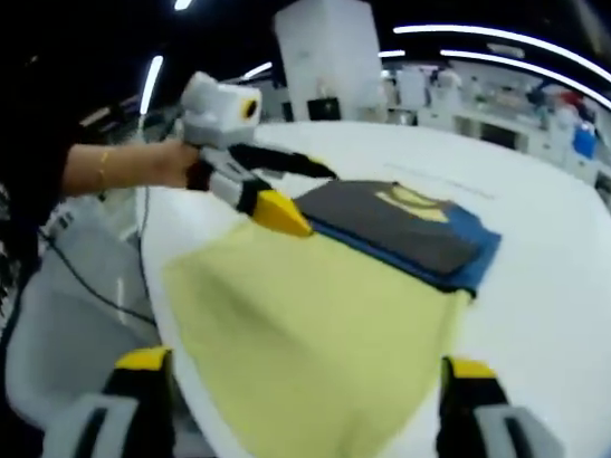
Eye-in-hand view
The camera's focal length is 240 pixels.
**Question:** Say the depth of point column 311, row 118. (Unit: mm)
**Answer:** 2739 millimeters

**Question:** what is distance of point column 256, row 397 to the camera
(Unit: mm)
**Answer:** 156 millimeters

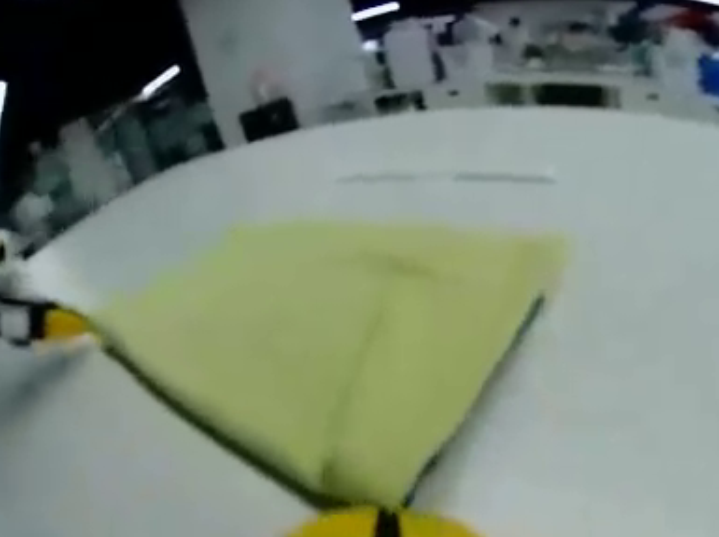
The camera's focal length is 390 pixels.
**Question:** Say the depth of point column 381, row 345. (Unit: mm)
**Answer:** 180 millimeters

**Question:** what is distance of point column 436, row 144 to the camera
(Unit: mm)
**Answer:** 622 millimeters

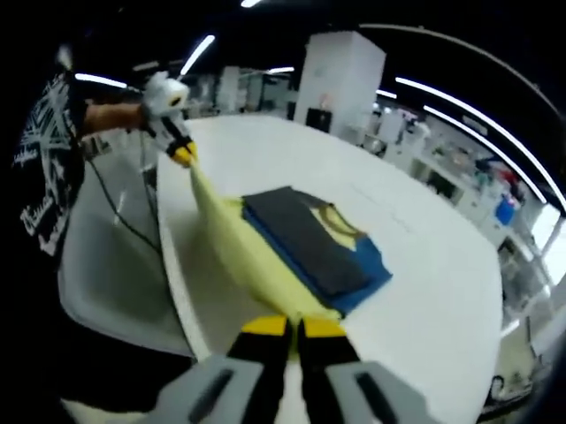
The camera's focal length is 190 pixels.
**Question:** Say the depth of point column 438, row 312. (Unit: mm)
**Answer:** 256 millimeters

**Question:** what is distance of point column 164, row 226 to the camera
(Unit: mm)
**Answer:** 323 millimeters

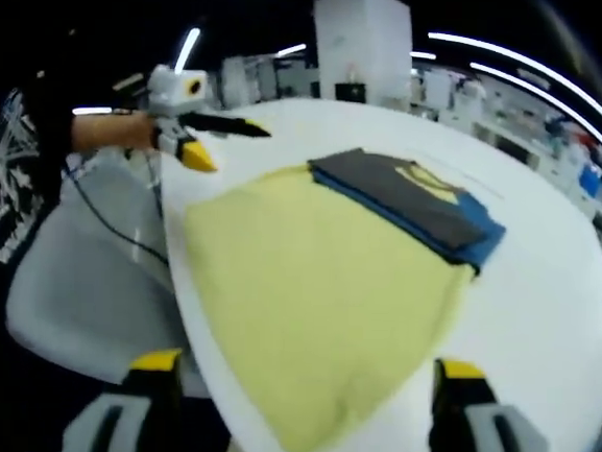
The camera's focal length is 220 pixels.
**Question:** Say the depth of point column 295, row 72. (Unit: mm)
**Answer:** 4652 millimeters

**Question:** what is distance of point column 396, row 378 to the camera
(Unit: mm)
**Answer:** 121 millimeters

